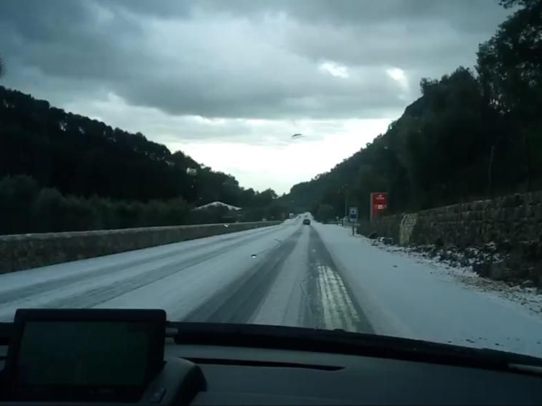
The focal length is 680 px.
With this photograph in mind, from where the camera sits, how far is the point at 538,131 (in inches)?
921

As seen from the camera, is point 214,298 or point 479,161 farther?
point 479,161

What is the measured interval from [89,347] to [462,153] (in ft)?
126

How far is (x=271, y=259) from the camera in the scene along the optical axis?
73.8 ft

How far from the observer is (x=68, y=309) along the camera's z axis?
10.5ft

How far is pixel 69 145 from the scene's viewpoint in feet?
61.3

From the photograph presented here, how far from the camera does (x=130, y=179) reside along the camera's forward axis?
92.5 ft

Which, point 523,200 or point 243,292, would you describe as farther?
point 523,200

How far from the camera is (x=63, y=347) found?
9.94 ft

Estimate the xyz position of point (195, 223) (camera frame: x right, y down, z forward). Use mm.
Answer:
(-5964, 1608, 54330)

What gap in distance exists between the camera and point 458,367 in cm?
410

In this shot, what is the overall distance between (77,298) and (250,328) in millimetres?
7600

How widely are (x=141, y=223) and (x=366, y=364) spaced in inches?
1251

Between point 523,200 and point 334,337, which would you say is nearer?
point 334,337

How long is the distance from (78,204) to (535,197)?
12411 millimetres

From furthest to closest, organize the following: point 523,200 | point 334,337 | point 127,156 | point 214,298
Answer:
point 127,156
point 523,200
point 214,298
point 334,337

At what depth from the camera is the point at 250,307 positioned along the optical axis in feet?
35.9

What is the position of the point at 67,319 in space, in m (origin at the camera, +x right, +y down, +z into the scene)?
(-0.92, 0.52, 3.09)

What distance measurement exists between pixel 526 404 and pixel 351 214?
55.1 m

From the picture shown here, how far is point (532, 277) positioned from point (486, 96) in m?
24.8

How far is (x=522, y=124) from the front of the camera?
2938 centimetres

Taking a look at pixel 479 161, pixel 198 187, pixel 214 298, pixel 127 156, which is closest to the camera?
pixel 214 298

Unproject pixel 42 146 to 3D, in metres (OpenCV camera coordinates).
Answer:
(-5.38, -1.33, 16.18)
